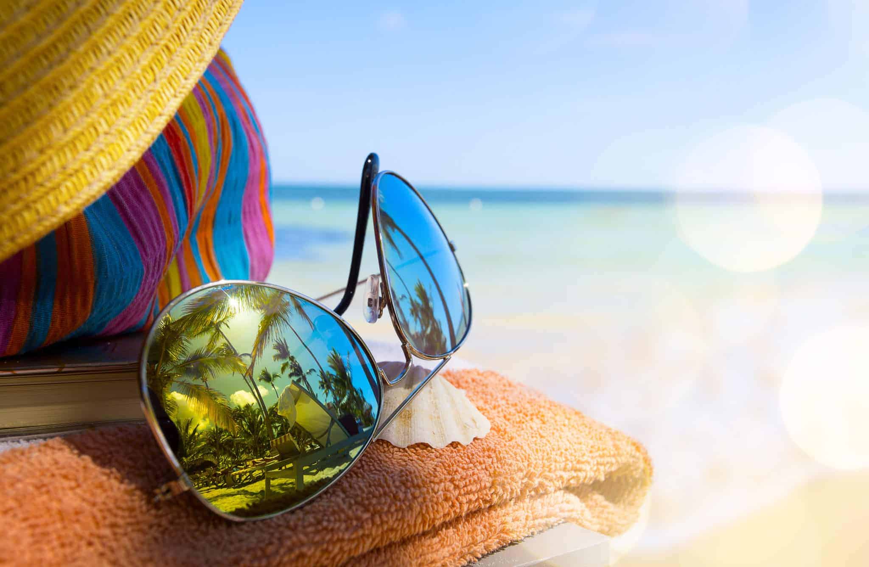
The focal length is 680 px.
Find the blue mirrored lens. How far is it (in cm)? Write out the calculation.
Position in the image: (421, 270)
Edge pixels: (389, 173), (447, 352)
Apparent size = √((447 - 389)² + (352 - 173)²) = 188 px
Real size ≈ 6.1 cm
Distance = focal length × real size / apparent size = 680 × 6.1 / 188 = 22.1 cm
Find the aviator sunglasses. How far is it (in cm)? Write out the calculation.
Position in the image: (298, 365)
Edge pixels: (157, 490), (449, 242)
Apparent size = √((449 - 157)² + (490 - 242)²) = 383 px
Real size ≈ 9.0 cm
Distance = focal length × real size / apparent size = 680 × 9.0 / 383 = 16.0 cm
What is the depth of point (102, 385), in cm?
17.3
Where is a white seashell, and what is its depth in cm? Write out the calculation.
Position in the image: (429, 411)
Edge pixels: (383, 394), (487, 432)
Apparent size = √((487 - 383)² + (432 - 394)²) = 111 px
Real size ≈ 3.0 cm
Distance = focal length × real size / apparent size = 680 × 3.0 / 111 = 18.4 cm
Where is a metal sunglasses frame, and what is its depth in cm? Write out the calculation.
Position in the image: (337, 312)
Edge pixels: (157, 500), (439, 221)
Apparent size = √((439 - 157)² + (500 - 221)²) = 397 px
Real size ≈ 11.7 cm
Distance = focal length × real size / apparent size = 680 × 11.7 / 397 = 20.0 cm
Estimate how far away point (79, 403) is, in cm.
17.2
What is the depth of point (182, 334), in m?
0.151
